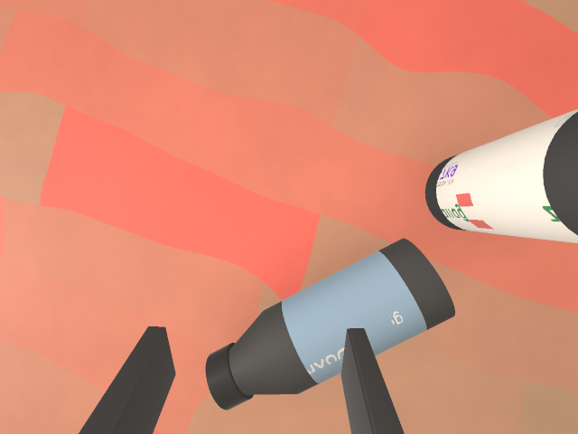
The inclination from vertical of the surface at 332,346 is 87 degrees.
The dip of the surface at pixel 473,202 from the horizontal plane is 90 degrees.
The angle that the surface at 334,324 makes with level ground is 19 degrees.
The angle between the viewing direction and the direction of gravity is 3 degrees.
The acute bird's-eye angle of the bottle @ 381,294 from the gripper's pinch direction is 29 degrees.
